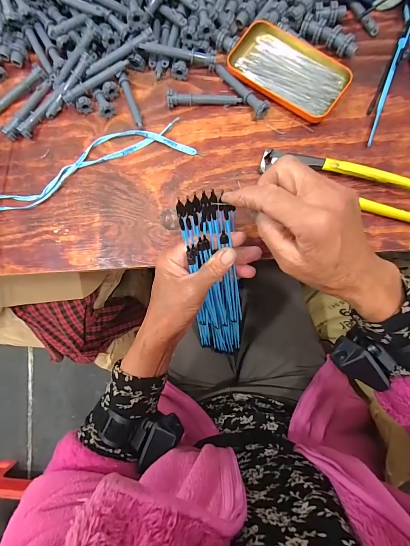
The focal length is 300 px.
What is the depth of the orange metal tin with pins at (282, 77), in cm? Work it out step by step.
Edges: (238, 40), (338, 100)
Real size ≈ 14.7 cm
Size in pixels = sqrt((338 - 238)^2 + (100 - 40)^2) = 117 px
Distance = focal length * real size / size in pixels = 300 * 14.7 / 117 = 37.7 cm
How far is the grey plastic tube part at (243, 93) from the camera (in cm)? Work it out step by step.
Edges: (217, 63), (263, 116)
Real size ≈ 8.9 cm
Size in pixels = sqrt((263 - 217)^2 + (116 - 63)^2) = 70 px
Distance = focal length * real size / size in pixels = 300 * 8.9 / 70 = 38.1 cm
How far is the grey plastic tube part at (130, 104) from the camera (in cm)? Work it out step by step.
Edges: (121, 73), (140, 128)
Real size ≈ 7.7 cm
Size in pixels = sqrt((140 - 121)^2 + (128 - 73)^2) = 58 px
Distance = focal length * real size / size in pixels = 300 * 7.7 / 58 = 39.8 cm
